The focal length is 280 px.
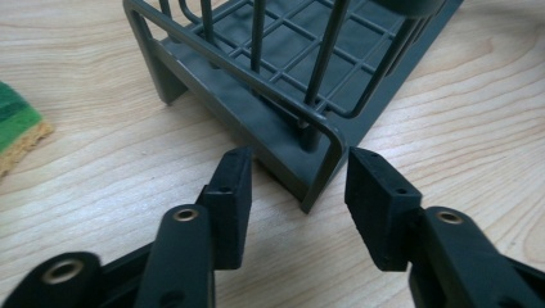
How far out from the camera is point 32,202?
11.5 cm

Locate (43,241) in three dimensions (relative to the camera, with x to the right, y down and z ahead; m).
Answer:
(-0.090, 0.035, 0.108)

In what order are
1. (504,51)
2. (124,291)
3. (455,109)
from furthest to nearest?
(504,51), (455,109), (124,291)

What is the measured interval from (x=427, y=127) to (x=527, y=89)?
0.092m

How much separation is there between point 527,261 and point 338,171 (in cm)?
9.4

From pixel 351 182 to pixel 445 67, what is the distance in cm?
14.9

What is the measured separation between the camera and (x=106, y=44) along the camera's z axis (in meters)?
0.165

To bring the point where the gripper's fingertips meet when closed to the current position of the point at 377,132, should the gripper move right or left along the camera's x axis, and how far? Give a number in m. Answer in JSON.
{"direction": "right", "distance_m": 0.048}

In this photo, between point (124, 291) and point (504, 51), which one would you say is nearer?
point (124, 291)

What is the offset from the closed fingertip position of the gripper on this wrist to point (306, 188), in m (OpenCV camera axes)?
(0.004, 0.007, 0.002)

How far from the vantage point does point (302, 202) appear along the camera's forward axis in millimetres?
123

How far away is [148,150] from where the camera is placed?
0.133 metres

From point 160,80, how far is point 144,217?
0.207 ft

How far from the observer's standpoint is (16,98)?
112mm

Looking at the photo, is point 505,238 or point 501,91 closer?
point 505,238

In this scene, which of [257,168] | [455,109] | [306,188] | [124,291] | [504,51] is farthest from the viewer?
[504,51]

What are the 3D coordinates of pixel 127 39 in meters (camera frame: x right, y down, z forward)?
(-0.088, -0.070, 0.169)

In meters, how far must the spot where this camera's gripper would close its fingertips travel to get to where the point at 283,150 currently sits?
0.010

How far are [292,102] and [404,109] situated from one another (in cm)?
12.4

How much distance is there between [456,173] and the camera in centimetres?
14.6

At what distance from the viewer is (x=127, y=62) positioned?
0.524 ft

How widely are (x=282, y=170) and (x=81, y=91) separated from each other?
0.116 m

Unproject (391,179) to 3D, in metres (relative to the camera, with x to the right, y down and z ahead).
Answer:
(0.032, 0.007, 0.075)

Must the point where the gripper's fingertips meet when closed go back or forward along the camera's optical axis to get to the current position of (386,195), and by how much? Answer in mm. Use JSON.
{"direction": "back", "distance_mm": 42}

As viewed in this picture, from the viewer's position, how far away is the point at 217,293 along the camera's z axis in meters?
0.106

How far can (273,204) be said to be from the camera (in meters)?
0.127

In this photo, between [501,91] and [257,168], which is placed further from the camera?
[501,91]
